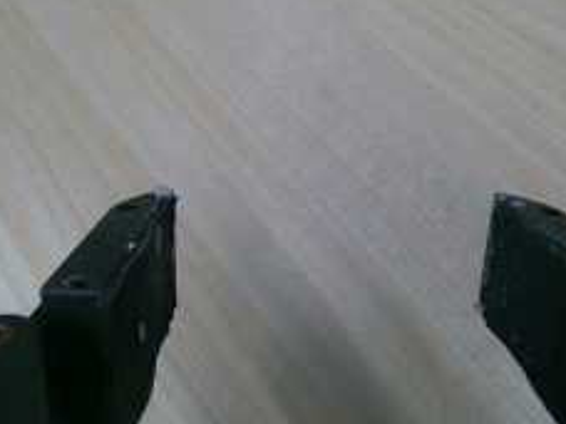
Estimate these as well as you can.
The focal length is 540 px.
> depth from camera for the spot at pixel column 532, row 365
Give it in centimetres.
8.5 centimetres.
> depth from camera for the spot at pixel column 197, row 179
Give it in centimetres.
15.0 centimetres.
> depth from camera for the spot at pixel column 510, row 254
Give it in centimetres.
9.1 centimetres.
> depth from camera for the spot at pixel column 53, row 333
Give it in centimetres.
6.8 centimetres.
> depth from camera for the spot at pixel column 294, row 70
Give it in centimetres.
16.0 centimetres.
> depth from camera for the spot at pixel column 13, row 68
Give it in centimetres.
16.7 centimetres.
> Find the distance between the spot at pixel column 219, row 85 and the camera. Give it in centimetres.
16.0 centimetres.
